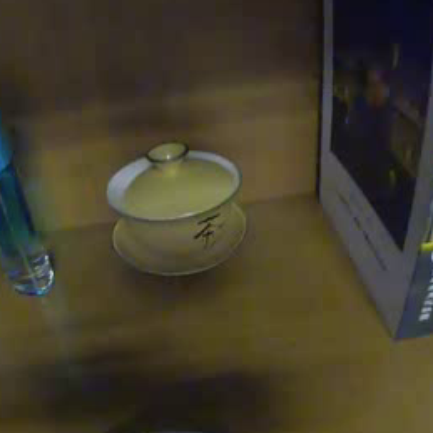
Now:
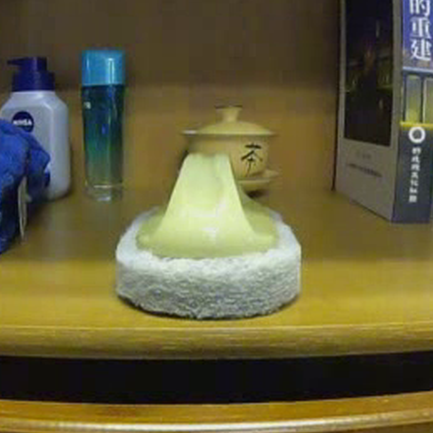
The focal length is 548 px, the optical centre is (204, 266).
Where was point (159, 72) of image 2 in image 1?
[58, 91]
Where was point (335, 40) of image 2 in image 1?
[314, 9]
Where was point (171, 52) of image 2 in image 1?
[71, 60]
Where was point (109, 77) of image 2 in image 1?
out of view
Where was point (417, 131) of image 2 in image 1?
out of view
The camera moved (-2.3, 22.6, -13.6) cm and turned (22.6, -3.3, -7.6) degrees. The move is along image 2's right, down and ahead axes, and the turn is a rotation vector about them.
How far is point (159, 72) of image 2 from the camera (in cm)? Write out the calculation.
In image 1: (58, 91)
Lens distortion: too large to triangulate
Depth: about 53.2 cm
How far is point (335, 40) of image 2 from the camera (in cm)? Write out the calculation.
In image 1: (314, 9)
Lens distortion: too large to triangulate
Depth: about 52.6 cm
